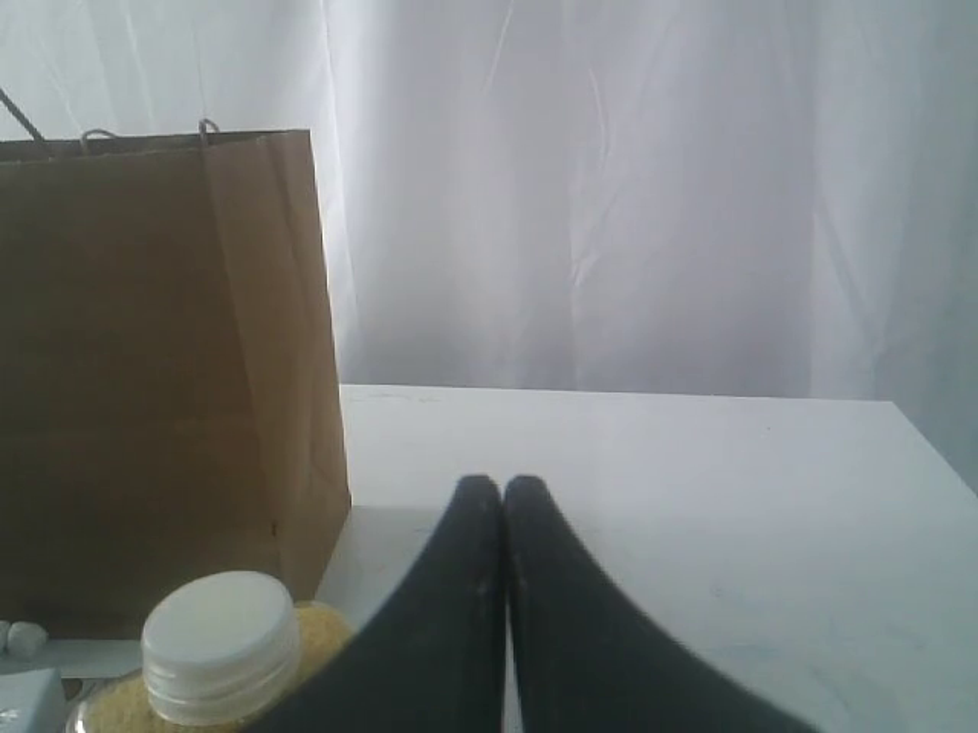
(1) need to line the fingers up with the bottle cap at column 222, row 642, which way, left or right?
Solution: Confirmed: left.
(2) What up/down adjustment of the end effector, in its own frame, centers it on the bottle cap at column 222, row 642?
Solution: You'd move 71 mm down.
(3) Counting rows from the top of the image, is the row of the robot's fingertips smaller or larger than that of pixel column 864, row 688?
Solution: The row number is smaller for the robot's fingertips.
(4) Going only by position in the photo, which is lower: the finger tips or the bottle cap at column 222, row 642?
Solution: In the photo, the bottle cap at column 222, row 642 appears lower than the finger tips.
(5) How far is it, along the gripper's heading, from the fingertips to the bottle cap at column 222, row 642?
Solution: I'd say 59 mm.
